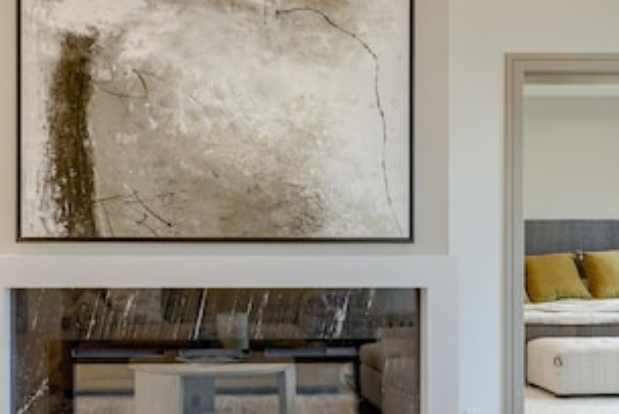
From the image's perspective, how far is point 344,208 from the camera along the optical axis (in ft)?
12.4

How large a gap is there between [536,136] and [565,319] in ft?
9.30

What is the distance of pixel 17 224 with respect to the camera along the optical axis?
3.60 metres

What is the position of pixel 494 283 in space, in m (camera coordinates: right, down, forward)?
(0.90, 0.38, 4.28)

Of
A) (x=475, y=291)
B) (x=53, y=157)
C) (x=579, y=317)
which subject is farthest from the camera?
(x=579, y=317)

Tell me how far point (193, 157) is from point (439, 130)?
1.10 meters

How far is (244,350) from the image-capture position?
377 cm

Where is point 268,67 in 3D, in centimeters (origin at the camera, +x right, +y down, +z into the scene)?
(-19, -61, 376)

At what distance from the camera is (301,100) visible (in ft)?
12.4

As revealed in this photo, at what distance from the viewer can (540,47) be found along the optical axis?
4.33 metres

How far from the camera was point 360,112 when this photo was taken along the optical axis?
3792mm

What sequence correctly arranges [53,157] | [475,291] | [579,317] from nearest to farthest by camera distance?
[53,157]
[475,291]
[579,317]

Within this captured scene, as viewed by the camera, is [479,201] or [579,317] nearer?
[479,201]

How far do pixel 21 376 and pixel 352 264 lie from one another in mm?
1562

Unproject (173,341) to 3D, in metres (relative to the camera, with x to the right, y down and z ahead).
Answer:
(-0.61, 0.61, 3.72)

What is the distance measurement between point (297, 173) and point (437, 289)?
0.80 metres

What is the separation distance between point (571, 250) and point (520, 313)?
5025mm

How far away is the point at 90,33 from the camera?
3.66 metres

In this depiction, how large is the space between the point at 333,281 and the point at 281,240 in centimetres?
29

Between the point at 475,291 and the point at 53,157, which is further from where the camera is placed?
the point at 475,291

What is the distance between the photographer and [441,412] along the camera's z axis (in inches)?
148

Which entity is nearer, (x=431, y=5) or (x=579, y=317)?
(x=431, y=5)

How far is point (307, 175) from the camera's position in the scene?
376 cm
